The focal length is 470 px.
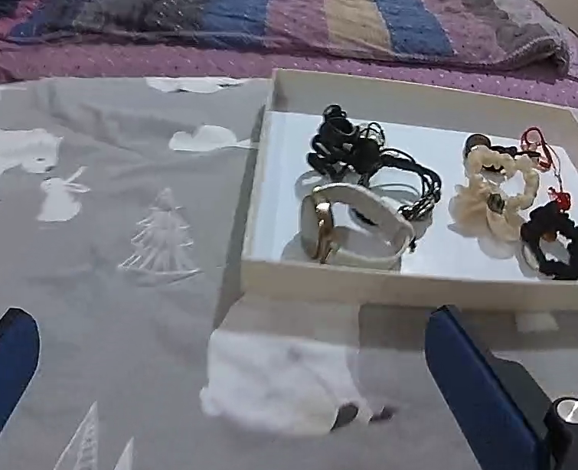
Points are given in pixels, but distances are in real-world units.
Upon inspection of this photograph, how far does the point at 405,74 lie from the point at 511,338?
3.016 ft

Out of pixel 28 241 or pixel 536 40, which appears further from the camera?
pixel 536 40

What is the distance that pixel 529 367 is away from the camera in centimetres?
27.3

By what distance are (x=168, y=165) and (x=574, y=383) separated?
349 millimetres

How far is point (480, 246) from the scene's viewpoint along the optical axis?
343mm

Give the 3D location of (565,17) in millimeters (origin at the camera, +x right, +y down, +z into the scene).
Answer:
(1640, -1167, 2179)

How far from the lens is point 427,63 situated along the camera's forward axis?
43.20 inches

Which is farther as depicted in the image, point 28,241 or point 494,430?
point 28,241

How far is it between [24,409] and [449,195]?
0.35 metres

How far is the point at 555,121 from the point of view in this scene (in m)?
0.44

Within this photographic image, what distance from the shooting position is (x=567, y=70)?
3.684ft

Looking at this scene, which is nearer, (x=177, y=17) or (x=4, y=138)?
(x=4, y=138)

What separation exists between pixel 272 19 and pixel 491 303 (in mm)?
1048

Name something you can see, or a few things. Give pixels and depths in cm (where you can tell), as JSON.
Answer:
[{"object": "grey cloth", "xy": [76, 305], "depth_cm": 28.0}, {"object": "white tray", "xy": [444, 286], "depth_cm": 28.3}, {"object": "black scrunchie", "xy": [559, 244], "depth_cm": 35.0}, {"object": "red cord charm", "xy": [540, 145]}, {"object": "white-strapped watch", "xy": [356, 229], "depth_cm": 34.7}, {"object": "cream scrunchie", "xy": [494, 194], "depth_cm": 36.3}]

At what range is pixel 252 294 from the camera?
0.30 metres

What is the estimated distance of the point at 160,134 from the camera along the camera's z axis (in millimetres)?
407

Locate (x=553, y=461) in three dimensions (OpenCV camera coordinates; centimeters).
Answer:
(4.6, 3.9, 6.5)

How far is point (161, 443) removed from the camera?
22.8 centimetres
